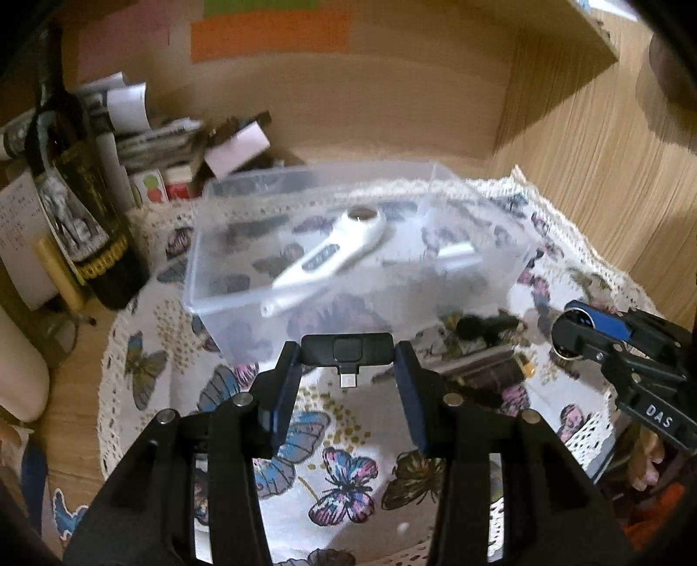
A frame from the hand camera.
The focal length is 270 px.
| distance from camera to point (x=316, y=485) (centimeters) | 12.1 |
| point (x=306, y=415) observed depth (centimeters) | 15.3 |
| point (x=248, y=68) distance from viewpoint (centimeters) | 23.8 |
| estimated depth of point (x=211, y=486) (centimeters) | 4.2 |
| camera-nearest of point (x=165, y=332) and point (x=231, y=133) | point (x=165, y=332) |
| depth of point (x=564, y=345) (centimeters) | 12.5 |
